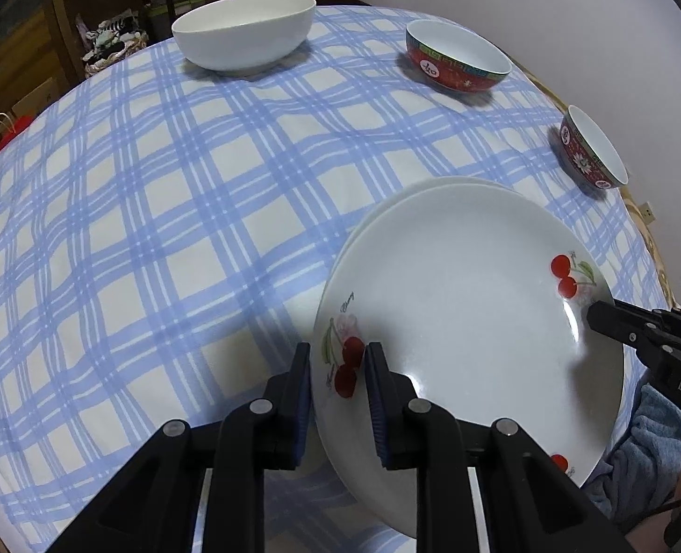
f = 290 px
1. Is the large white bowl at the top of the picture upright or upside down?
The large white bowl is upright.
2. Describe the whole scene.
A table covered with a blue and white checked cloth holds white plates decorated with red cherries, with a white bowl and two patterned bowls farther back. Black gripper jaws reach in from the bottom, with one jaw on each side of the plates' left edge, and another black gripper is at the plates' right edge. A plain pale wall is on the right, and there is some clutter beyond the table at the top left.
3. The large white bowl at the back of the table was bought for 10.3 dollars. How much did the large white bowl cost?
10.3 dollars
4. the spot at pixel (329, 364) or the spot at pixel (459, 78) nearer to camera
spot at pixel (329, 364)
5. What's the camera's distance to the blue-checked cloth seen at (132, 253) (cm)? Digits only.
13.8
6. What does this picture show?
Black gripper jaws are at the edge of white plates with a red cherry design, on a table with a checked cloth and some bowls.
